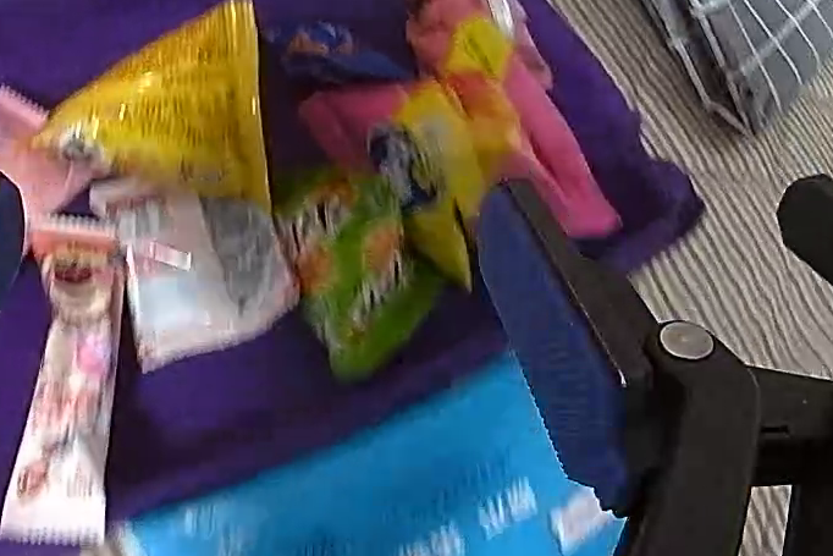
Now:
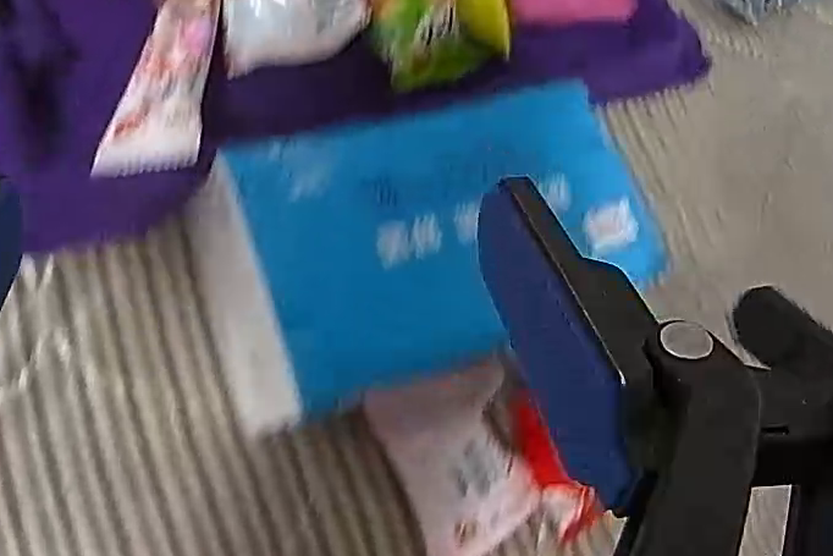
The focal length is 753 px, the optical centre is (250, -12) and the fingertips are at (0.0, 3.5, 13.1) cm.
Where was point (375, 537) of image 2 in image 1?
out of view
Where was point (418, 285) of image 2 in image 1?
out of view
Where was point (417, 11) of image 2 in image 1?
[353, 283]
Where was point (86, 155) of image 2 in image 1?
out of view
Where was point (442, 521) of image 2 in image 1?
out of view
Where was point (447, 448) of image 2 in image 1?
out of view
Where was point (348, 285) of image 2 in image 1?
out of view
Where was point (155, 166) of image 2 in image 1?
[62, 538]
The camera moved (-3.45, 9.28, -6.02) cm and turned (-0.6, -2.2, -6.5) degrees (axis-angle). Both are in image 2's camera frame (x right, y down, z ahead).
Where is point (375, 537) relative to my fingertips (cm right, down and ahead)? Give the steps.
Match in image 1: out of view, so can't triangulate
Estimated depth ≈ 20.7 cm
Right of the camera ≈ 4.3 cm
Down from the camera ≈ 18.9 cm
From the fingertips = (right, down, depth) - fingertips = (4.3, 18.9, 20.7) - (0.0, 3.5, 13.1) = (4.3, 15.4, 7.6) cm
Between the fingers? no
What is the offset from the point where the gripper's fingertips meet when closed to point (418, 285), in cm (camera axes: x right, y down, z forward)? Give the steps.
Match in image 1: out of view, so can't triangulate
Estimated depth ≈ 21.1 cm
Right of the camera ≈ 5.1 cm
Down from the camera ≈ 8.9 cm
From the fingertips = (right, down, depth) - fingertips = (5.1, 8.9, 21.1) - (0.0, 3.5, 13.1) = (5.1, 5.4, 8.0) cm
Between the fingers? no
